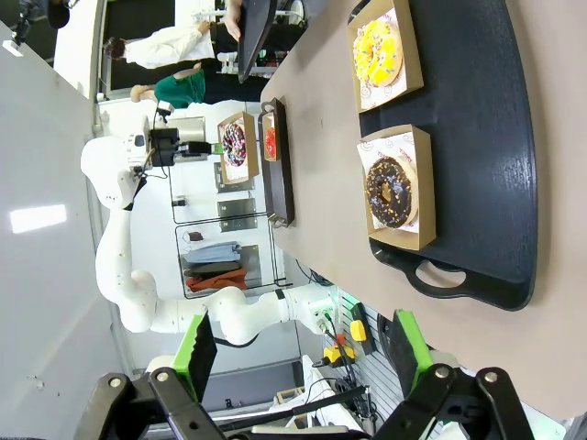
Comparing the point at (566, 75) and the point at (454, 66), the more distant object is the point at (454, 66).
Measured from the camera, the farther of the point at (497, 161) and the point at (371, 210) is the point at (371, 210).
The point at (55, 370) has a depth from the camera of 2142 mm.
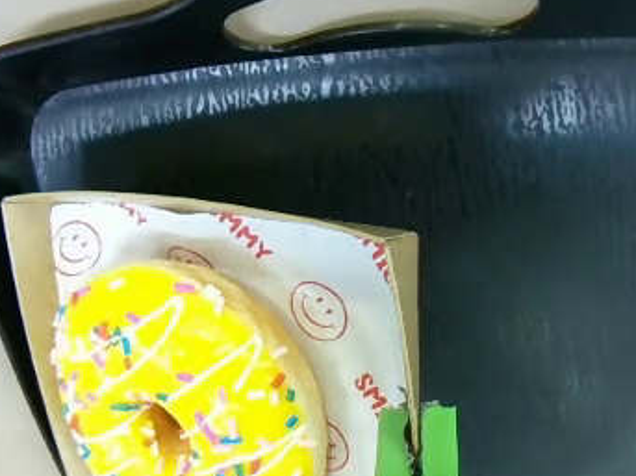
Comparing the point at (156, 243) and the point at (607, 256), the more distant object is the point at (607, 256).
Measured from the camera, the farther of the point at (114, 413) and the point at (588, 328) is the point at (588, 328).
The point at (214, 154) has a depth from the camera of 207 mm.
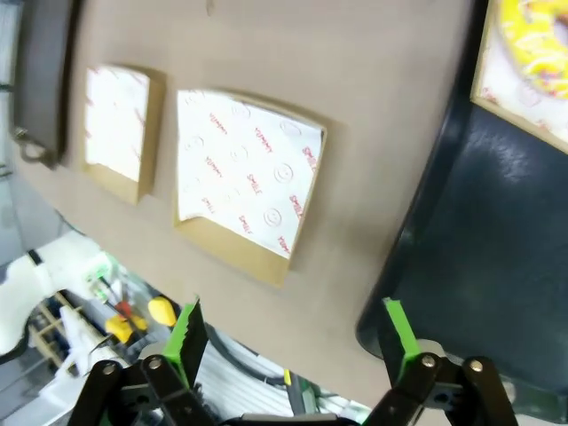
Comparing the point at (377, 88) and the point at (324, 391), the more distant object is the point at (324, 391).
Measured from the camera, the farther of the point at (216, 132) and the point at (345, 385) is the point at (345, 385).
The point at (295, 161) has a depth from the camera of 260 mm.
